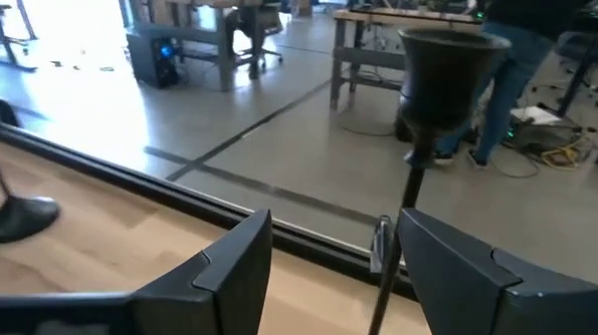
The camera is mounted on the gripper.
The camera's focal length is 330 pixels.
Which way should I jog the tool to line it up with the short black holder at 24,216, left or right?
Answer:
left
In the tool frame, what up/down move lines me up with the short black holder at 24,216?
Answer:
down: 11.1cm
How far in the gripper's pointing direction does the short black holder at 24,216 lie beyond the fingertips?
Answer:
about 20.9cm
